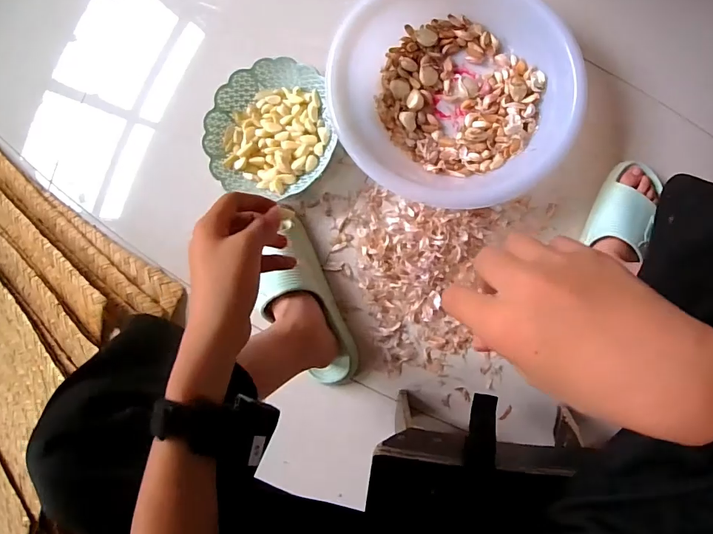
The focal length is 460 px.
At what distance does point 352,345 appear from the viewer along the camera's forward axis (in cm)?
64.1

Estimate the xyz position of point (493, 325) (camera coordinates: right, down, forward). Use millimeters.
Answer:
(59, 27, 192)

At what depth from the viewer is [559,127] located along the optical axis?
52.8 cm

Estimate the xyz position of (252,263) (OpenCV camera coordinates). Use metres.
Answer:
(-0.069, -0.001, 0.296)

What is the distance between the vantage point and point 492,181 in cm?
58.2

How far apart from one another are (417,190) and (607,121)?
0.993 feet

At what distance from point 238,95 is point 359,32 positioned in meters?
0.213

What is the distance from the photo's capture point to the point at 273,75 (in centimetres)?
62.6

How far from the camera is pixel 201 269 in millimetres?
285

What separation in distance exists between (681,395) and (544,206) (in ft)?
1.656

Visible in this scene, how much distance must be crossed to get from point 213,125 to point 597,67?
0.588 meters

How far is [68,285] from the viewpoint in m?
0.647

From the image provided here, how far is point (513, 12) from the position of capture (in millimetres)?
515

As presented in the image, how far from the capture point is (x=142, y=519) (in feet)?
0.763

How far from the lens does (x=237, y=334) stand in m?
0.285

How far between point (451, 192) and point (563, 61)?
0.239 metres

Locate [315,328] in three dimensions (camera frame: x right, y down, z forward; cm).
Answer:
(-5.4, 8.1, 59.0)
